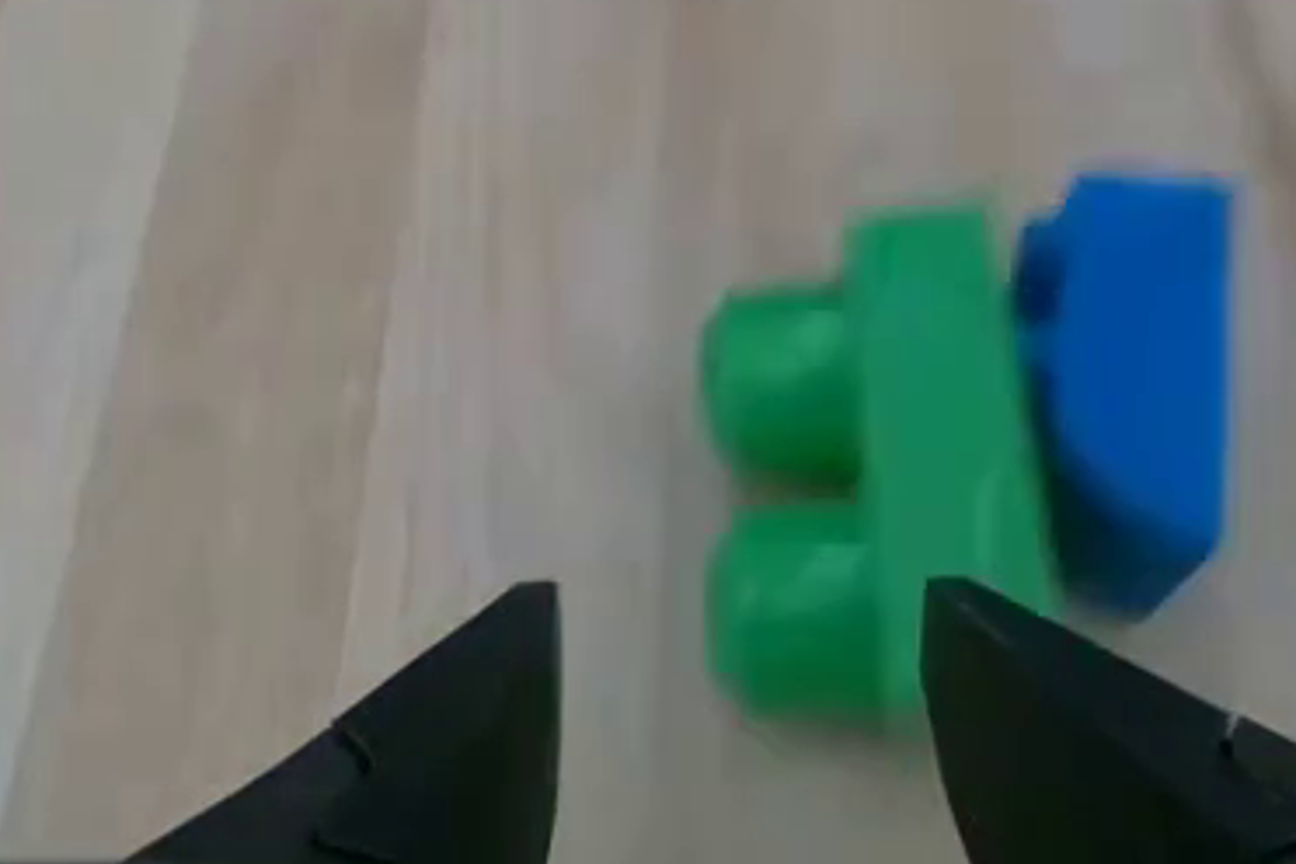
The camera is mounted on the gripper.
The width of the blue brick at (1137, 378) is 0.022 meters.
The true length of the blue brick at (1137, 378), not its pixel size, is 0.055 meters.
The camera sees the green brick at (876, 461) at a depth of 0.132 meters.
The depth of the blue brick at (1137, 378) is 0.130 meters.
